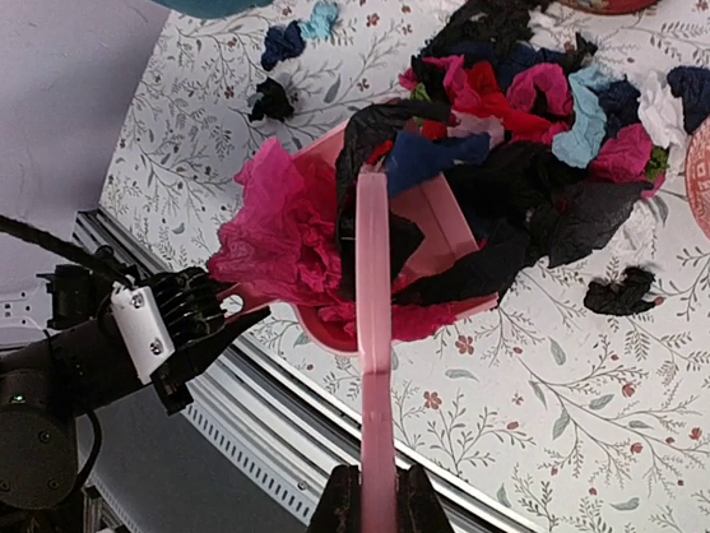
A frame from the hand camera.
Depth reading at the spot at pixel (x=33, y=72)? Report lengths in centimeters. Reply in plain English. About 50.4 cm from the camera.
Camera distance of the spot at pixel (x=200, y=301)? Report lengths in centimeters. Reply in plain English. Around 19.8 cm.
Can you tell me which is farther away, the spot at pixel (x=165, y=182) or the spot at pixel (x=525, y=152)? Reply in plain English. The spot at pixel (x=165, y=182) is more distant.
